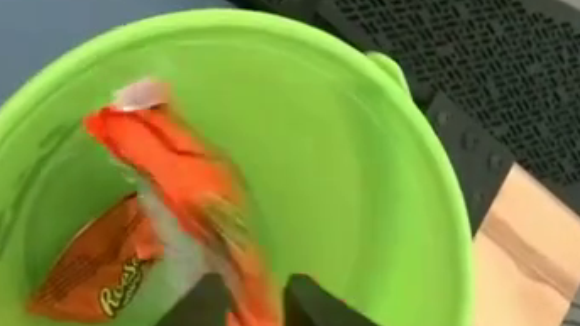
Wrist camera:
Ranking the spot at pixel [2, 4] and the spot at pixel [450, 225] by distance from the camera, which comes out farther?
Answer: the spot at pixel [2, 4]
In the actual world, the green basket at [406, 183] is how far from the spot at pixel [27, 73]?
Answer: approximately 15.4 cm
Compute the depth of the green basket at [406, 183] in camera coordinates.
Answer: approximately 16.8 cm
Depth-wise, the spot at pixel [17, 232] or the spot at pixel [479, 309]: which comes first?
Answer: the spot at pixel [17, 232]
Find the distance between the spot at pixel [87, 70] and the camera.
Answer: approximately 12.3 cm
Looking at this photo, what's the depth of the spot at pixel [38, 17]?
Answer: approximately 21.6 cm
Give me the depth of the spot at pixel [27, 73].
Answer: approximately 21.4 cm
